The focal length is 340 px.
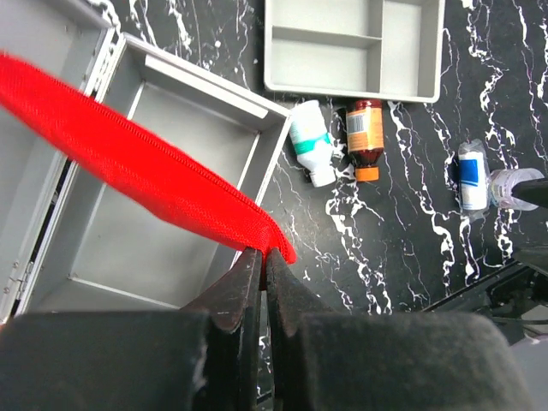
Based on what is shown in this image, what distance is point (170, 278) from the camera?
1.341 ft

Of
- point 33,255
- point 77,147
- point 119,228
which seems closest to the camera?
point 77,147

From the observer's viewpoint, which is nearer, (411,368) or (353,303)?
(411,368)

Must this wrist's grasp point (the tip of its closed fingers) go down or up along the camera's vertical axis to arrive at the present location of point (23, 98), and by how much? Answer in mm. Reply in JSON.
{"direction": "up", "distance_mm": 65}

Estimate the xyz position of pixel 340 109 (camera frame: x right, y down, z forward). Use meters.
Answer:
(0.095, -0.130, 0.441)

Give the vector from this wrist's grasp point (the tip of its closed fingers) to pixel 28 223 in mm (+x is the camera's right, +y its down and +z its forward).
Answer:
(-192, -7, 120)

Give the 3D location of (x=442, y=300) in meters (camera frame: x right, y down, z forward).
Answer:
(0.268, 0.141, 0.511)

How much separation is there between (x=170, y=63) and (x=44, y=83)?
0.157 m

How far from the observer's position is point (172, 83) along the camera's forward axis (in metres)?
0.338

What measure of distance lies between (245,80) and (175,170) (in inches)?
11.88

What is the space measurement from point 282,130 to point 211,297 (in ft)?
0.785

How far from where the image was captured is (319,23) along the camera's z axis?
42.2 centimetres

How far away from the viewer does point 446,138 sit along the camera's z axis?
1.587 ft

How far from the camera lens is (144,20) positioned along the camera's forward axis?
0.376 m

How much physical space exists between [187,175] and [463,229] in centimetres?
49.5

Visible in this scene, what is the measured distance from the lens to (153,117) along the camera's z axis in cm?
38.5

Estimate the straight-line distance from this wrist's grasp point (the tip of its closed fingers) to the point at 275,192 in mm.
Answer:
285

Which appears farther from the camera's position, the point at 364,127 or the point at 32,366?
the point at 364,127

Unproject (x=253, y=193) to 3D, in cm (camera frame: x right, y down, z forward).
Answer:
(-1.5, -1.5, 34.1)

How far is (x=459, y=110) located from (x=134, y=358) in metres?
0.562

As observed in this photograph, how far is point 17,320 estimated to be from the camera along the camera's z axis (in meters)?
0.033

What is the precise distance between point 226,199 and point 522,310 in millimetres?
618

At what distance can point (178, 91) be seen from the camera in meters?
0.366

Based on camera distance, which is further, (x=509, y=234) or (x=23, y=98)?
(x=509, y=234)

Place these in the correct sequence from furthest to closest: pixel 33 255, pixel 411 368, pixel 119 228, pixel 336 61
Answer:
1. pixel 336 61
2. pixel 119 228
3. pixel 33 255
4. pixel 411 368

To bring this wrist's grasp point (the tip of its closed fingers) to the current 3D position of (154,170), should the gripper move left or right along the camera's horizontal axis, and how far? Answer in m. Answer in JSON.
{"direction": "left", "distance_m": 0.046}

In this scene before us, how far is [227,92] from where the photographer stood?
0.968 feet
